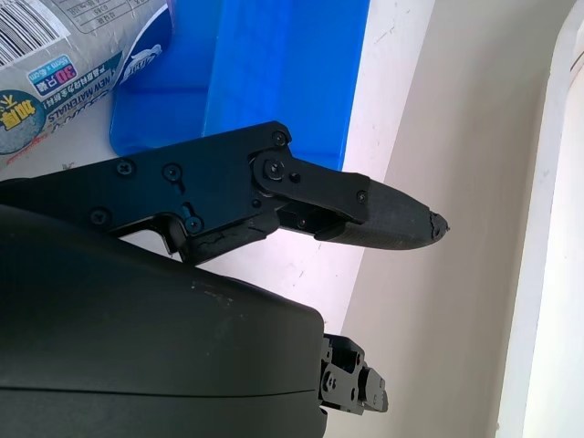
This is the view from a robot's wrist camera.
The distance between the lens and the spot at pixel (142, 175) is 0.073 m.
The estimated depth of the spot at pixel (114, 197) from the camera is 0.070 m.
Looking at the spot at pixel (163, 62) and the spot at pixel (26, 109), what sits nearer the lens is the spot at pixel (26, 109).
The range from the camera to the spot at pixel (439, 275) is 0.746 m.
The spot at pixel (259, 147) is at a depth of 0.086 m.
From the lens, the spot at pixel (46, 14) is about 0.120 m away.
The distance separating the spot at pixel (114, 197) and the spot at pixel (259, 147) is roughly 0.034 m.
